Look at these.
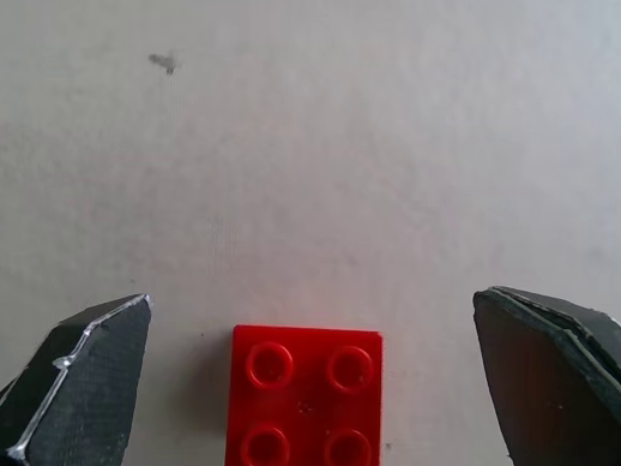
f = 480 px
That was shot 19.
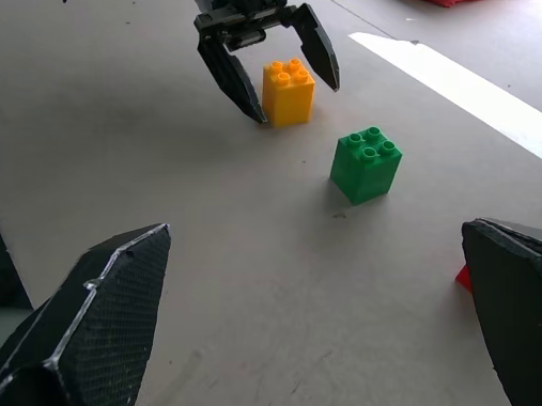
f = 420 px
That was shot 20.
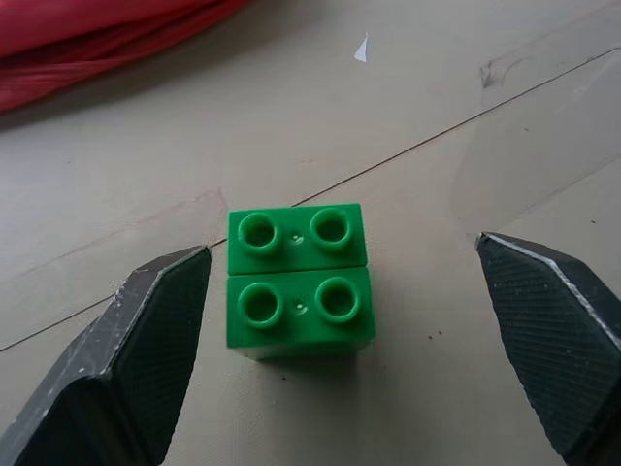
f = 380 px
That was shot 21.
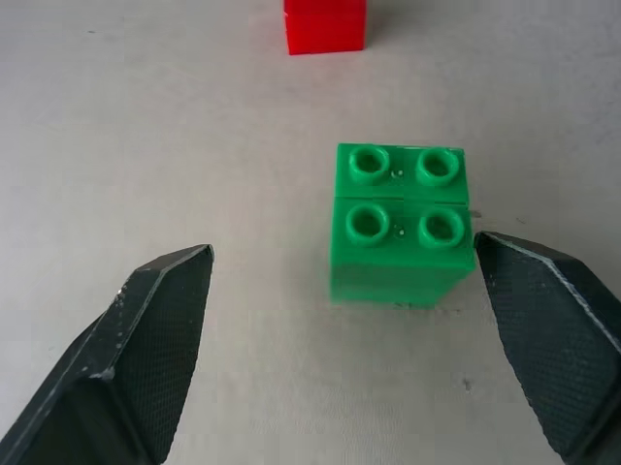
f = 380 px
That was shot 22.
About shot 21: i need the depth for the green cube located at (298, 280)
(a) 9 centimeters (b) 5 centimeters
a
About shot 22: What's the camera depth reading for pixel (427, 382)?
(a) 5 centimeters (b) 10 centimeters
b
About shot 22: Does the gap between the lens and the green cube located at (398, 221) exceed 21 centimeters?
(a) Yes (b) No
b
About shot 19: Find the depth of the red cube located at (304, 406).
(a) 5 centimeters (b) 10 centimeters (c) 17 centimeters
b
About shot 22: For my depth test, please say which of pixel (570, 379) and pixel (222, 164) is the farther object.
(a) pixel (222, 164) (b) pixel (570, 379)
a
